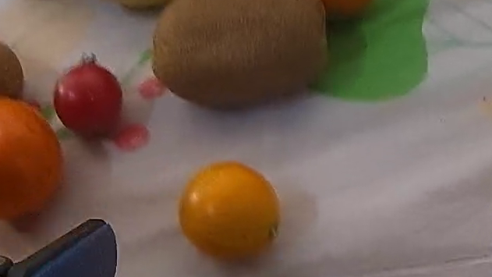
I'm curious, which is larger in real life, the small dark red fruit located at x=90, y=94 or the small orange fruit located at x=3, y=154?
small orange fruit
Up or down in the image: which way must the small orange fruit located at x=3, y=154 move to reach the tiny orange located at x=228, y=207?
down
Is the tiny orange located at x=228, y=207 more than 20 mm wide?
yes
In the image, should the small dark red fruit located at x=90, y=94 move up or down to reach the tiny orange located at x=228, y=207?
down
